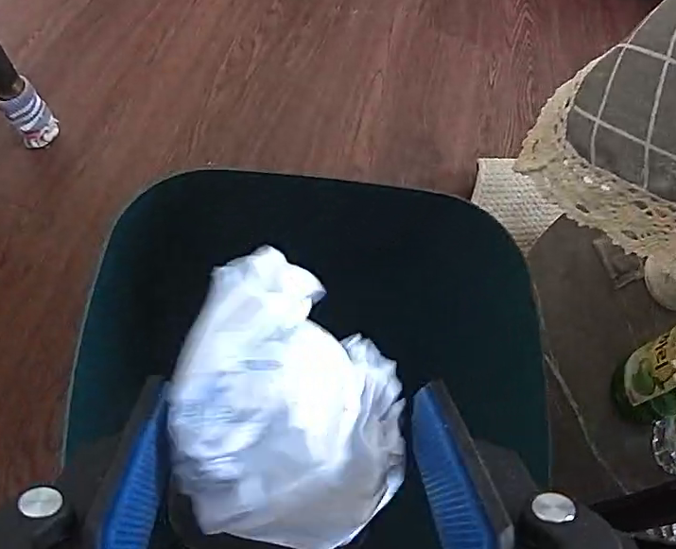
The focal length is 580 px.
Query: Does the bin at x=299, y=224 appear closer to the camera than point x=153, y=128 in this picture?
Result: yes
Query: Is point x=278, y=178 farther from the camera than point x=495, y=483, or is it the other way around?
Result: point x=278, y=178
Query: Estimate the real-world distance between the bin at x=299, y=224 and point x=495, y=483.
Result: ~26.2 centimetres
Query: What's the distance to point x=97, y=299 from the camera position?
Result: ~25.4 centimetres
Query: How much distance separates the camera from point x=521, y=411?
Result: ~29.2 centimetres
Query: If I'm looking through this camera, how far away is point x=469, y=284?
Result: ~34.6 centimetres
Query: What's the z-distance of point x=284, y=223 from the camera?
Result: ~33.5 centimetres
